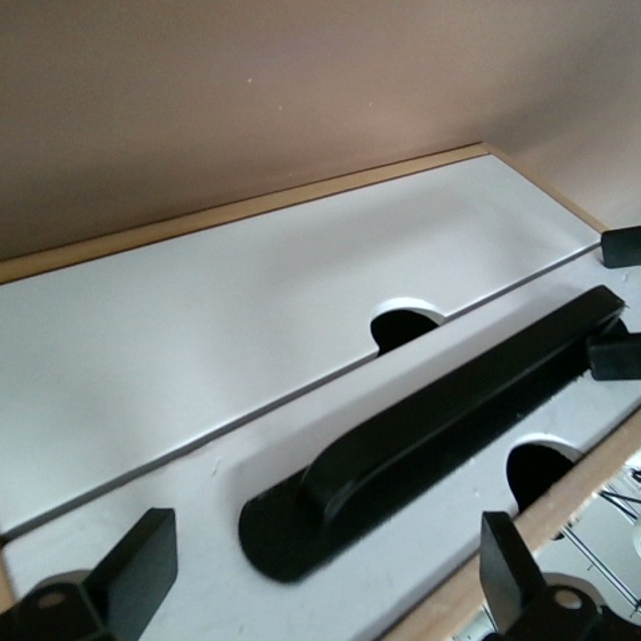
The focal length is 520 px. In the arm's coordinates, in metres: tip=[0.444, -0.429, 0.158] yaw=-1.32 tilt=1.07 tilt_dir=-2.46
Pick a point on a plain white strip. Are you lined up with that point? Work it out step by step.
Plain white strip: at (199, 321)
Going straight down, the gripper lands at: (322, 509)
Gap right in the picture ≈ 0.005 m (as if seen from straight overhead; perspective puts the point's pixel left of the landing spot)
Gap up in the picture ≈ -0.015 m (as if seen from straight overhead; perspective puts the point's pixel above the landing spot)
Picture right, in the arm's axes = (cos(yaw), sin(yaw)) = (cos(-1.32), sin(-1.32)) = (0.248, -0.969)
Picture up, in the arm's axes = (-sin(yaw), cos(yaw)) = (0.969, 0.248)
Move = gap right × picture right + gap up × picture up = 0.005 × (0.248, -0.969) + (-0.015) × (0.969, 0.248) = (-0.013, -0.009) m
New position = tip + move = (0.444, -0.429) + (-0.013, -0.009) = (0.431, -0.438) m
Length of the move = √((-0.013)² + (-0.009)²) = 0.016 m
Lined up (within 0.02 m)? 0.016 < 0.02, so yes
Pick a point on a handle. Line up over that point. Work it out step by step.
Handle: at (438, 428)
Going straight down, the gripper lands at: (322, 509)
Gap right in the picture ≈ 0.051 m
Gap up in the picture ≈ -0.008 m (as if seen from straight overhead; perspective puts the point's pixel above the landing spot)
Picture right, in the arm's axes = (cos(yaw), sin(yaw)) = (cos(-1.32), sin(-1.32)) = (0.248, -0.969)
Picture up, in the arm's axes = (-sin(yaw), cos(yaw)) = (0.969, 0.248)
Move = gap right × picture right + gap up × picture up = 0.051 × (0.248, -0.969) + (-0.008) × (0.969, 0.248) = (0.005, -0.051) m
New position = tip + move = (0.444, -0.429) + (0.005, -0.051) = (0.449, -0.480) m
Length of the move = √(0.005² + (-0.051)²) = 0.051 m
Lined up to begin with (within 0.02 m)? 0.051 ≥ 0.02, so no
